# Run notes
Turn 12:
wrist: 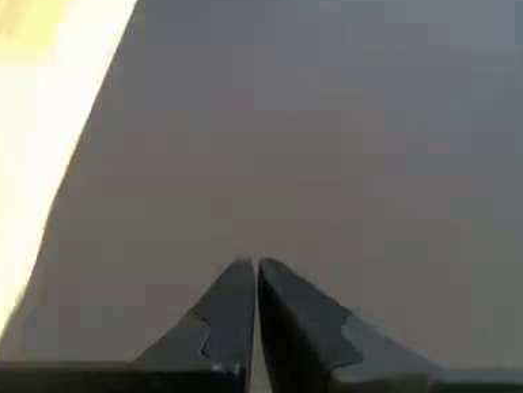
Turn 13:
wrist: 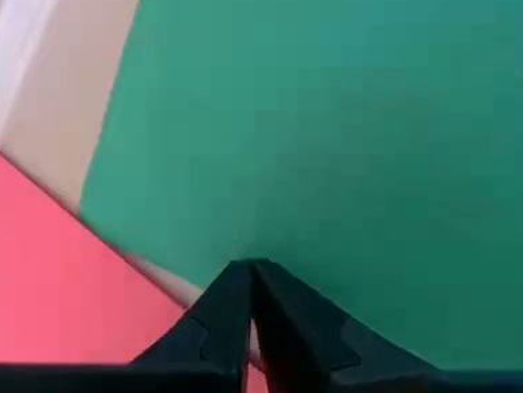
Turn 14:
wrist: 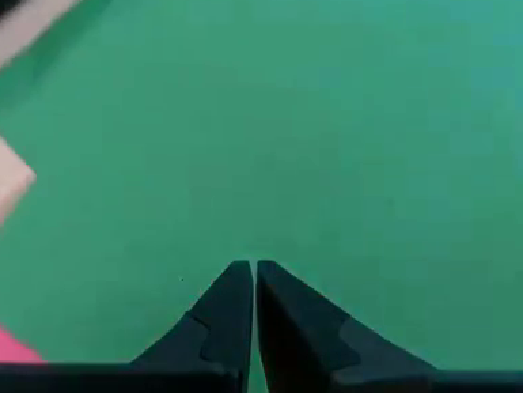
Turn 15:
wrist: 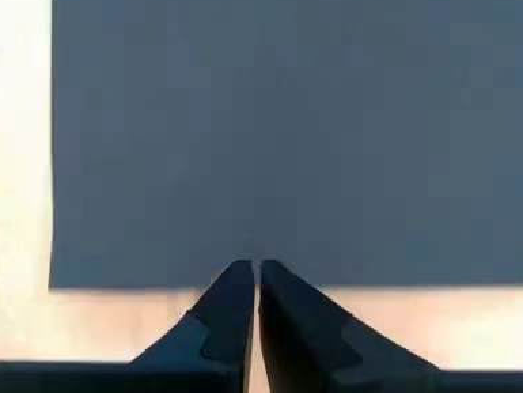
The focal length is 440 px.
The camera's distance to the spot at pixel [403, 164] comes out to 148 mm.
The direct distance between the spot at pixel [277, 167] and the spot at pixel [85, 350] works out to 88 mm.
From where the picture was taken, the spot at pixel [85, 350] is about 139 mm away.
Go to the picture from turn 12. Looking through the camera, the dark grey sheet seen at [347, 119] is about 167 mm away.
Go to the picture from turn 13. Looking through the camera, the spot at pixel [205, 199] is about 111 mm away.
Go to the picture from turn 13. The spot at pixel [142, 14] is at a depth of 115 mm.
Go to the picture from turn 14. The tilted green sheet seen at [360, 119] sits 130 mm from the camera.
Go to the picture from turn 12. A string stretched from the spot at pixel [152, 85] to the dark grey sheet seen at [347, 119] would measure 74 mm.
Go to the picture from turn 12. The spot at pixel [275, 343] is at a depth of 83 mm.
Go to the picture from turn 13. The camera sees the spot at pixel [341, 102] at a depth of 100 mm.
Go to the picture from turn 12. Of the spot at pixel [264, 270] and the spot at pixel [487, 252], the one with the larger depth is the spot at pixel [487, 252].
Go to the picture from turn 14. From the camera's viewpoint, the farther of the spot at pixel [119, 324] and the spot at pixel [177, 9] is the spot at pixel [177, 9].
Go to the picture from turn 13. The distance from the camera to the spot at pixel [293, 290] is 87 mm.
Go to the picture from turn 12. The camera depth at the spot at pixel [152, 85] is 166 mm.
